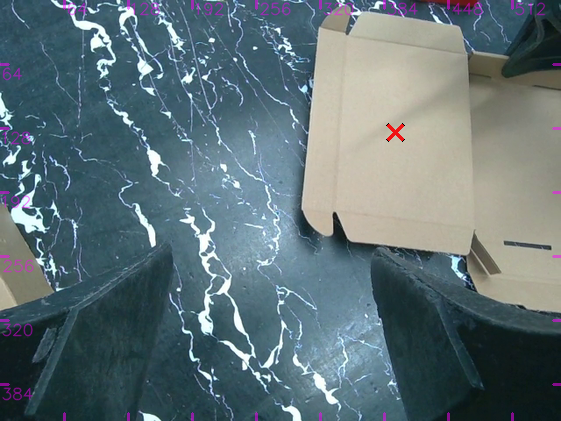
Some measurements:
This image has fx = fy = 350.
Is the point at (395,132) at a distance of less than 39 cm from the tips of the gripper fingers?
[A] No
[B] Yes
B
